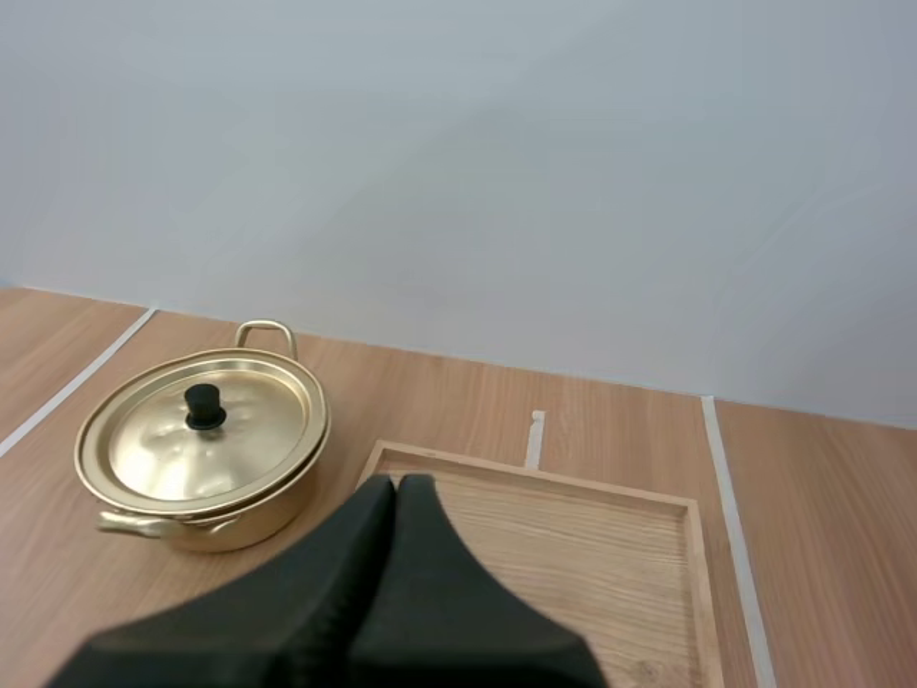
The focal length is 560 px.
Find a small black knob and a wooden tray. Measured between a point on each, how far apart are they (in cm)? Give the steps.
Small black knob: pixel (202, 397), depth ≈ 38.3 cm
Wooden tray: pixel (603, 558), depth ≈ 40.2 cm
Offset across the image ≈ 30.6 cm
Depth offset = 40.2 - 38.3 = 1.9 cm
Total distance = √(offset across the image² + depth offset²) = √(30.6² + 1.9²) = 30.7 cm
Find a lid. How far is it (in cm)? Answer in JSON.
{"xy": [211, 429], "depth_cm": 39.1}
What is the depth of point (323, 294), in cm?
56.8
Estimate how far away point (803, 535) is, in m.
0.429
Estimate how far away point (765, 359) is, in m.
0.506
